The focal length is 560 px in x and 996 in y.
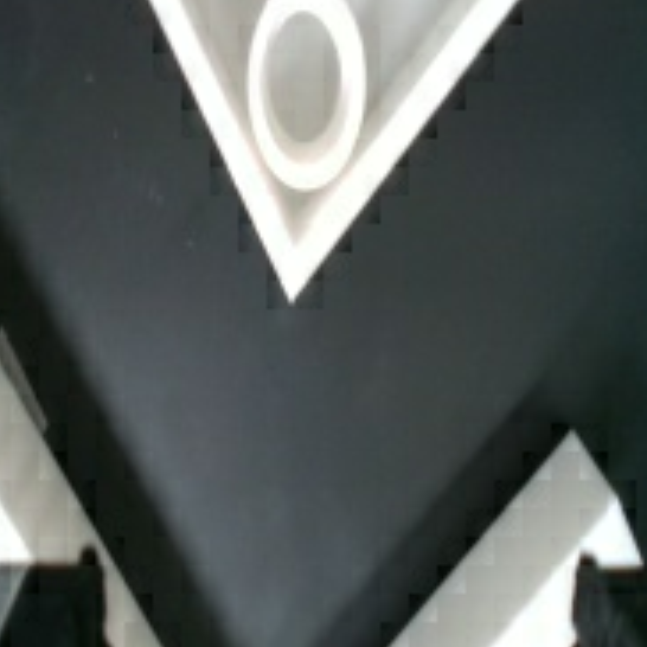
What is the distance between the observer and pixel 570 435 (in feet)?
0.681

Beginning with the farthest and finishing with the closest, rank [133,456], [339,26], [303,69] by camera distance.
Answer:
[133,456]
[303,69]
[339,26]

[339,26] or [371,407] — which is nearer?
[339,26]

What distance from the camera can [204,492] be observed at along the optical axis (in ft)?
0.671

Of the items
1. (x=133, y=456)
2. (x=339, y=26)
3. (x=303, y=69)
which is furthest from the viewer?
(x=133, y=456)

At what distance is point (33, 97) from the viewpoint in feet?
0.581

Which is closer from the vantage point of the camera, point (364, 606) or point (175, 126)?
point (175, 126)

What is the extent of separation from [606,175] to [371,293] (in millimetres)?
82

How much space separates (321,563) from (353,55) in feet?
0.360

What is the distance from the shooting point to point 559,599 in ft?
0.611

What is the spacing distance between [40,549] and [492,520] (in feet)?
0.518

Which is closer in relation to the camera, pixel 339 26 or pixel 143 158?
pixel 339 26

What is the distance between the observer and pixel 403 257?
0.640ft

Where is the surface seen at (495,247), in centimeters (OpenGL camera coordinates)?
(6.0, 1.5, -19.7)

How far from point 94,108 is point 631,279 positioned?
186mm

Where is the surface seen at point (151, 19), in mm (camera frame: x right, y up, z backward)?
(-55, 54, -176)

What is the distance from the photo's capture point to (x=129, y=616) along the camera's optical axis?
0.199 meters

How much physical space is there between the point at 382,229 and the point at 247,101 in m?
0.052

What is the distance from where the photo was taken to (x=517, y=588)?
0.191 metres

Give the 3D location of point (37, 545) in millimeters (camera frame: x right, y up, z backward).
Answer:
(-91, -40, -176)

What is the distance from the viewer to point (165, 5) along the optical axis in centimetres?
14.7

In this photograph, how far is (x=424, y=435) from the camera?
0.678 feet
